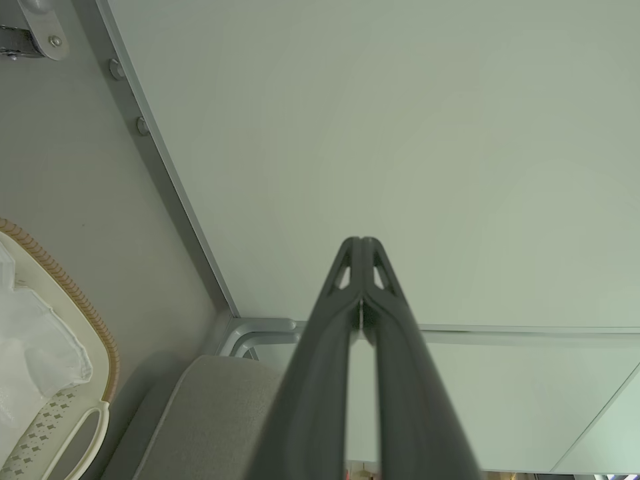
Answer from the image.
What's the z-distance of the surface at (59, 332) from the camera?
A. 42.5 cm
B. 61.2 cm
A
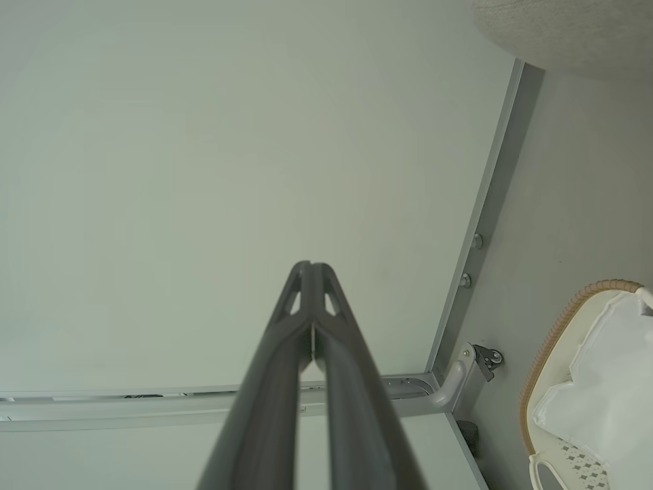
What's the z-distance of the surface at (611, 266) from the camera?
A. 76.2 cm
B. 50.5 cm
B
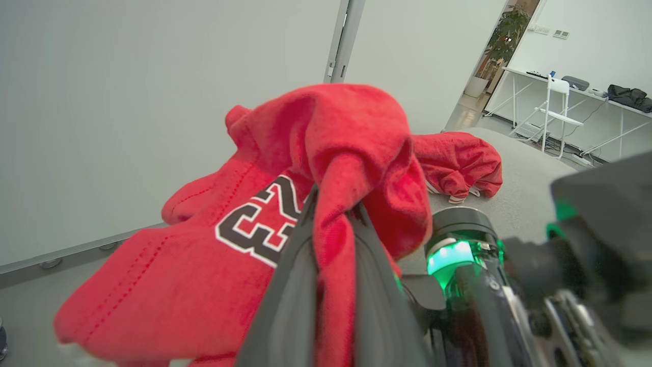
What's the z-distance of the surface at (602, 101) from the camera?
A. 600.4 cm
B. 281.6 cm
B
